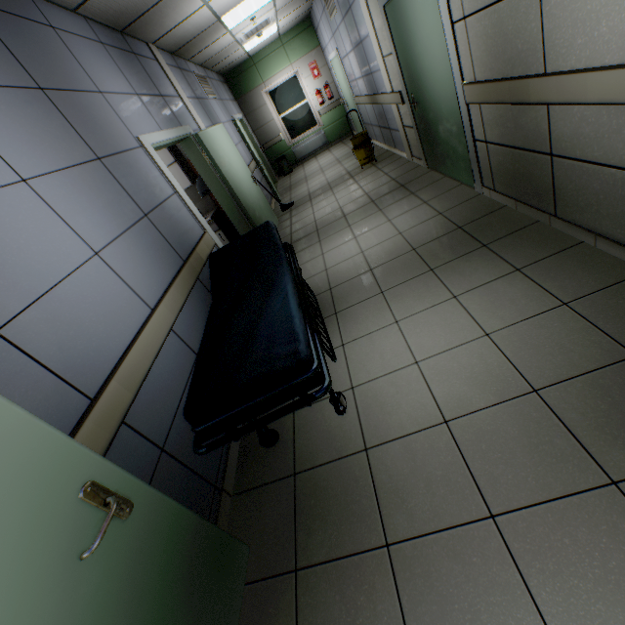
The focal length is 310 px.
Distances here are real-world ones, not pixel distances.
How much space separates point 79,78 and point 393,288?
127 inches

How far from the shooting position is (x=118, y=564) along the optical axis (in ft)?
3.76

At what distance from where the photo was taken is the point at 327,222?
5.30m

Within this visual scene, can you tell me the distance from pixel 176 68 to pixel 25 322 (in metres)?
5.81

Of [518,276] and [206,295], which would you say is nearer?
[518,276]

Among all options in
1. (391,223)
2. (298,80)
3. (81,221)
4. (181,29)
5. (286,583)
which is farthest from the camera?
(298,80)

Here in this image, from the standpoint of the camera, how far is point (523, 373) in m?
1.81

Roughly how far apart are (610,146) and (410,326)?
5.22 ft

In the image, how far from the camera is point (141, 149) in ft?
9.95

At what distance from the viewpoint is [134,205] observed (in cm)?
254

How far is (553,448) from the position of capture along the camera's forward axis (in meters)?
1.48

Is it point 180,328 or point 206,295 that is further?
point 206,295

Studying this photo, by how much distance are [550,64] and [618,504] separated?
7.98 ft

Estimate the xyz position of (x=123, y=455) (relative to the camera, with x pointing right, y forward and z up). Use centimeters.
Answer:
(-95, 156, -72)

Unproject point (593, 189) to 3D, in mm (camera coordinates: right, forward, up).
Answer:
(1855, 2064, 810)

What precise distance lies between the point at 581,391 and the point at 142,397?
7.80ft

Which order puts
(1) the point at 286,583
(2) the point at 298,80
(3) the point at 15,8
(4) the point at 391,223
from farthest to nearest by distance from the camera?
(2) the point at 298,80
(4) the point at 391,223
(3) the point at 15,8
(1) the point at 286,583

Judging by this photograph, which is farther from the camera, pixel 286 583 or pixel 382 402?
pixel 382 402

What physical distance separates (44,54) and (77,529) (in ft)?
10.4

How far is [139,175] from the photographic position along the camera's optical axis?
2805mm

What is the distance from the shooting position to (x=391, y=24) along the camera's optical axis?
12.8 ft

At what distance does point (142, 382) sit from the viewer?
70.6 inches

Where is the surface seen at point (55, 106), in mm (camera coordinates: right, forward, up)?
(-1795, 2180, 1434)
